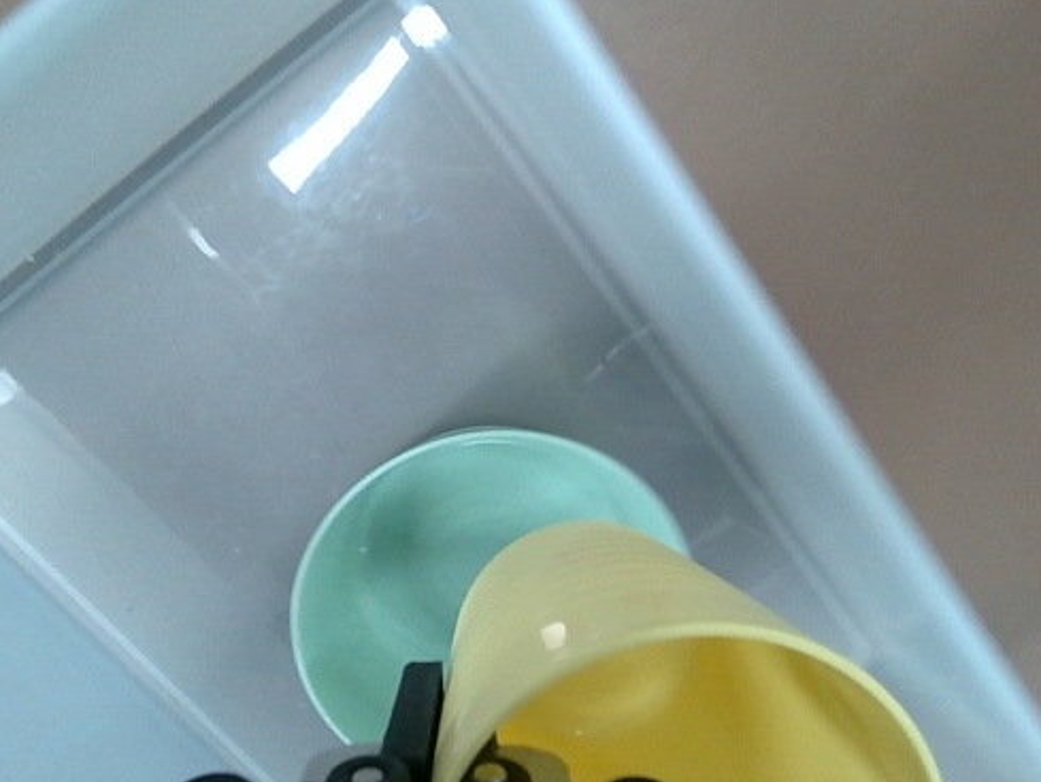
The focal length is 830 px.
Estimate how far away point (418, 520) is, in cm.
28.3
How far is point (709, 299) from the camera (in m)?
0.272
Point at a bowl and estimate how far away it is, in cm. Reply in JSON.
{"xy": [422, 572], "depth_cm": 28.8}
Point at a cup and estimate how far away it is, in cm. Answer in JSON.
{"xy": [707, 731], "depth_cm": 19.8}
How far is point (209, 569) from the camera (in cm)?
28.9
